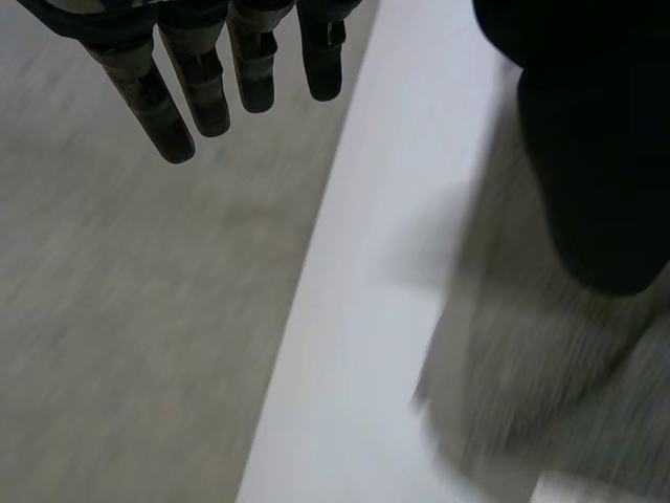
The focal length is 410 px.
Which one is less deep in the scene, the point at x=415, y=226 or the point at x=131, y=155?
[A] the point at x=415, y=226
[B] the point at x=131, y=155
A
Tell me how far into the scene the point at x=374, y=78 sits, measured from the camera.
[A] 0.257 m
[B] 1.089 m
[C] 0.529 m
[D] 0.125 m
C
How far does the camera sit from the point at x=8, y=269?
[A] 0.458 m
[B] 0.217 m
A
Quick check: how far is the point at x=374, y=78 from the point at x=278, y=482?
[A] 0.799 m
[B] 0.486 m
B
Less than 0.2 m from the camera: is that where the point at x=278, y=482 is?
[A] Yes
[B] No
B
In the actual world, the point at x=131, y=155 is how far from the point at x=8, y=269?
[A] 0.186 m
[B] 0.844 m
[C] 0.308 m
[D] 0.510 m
A
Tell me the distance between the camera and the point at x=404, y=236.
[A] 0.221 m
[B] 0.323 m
B
